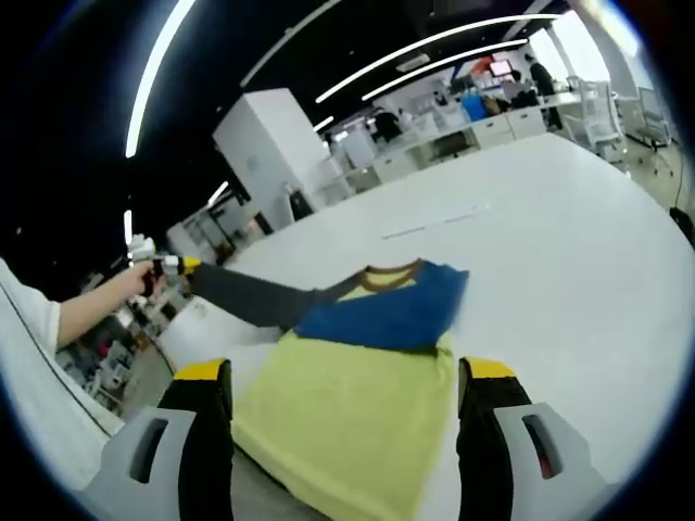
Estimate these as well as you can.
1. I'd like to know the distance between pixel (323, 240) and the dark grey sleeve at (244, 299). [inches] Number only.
18.3
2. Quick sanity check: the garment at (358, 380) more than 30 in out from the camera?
no
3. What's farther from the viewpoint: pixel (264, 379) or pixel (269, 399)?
pixel (264, 379)
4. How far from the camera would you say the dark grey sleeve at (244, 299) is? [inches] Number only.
18.8
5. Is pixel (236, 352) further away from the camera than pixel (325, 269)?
no
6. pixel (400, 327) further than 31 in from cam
no
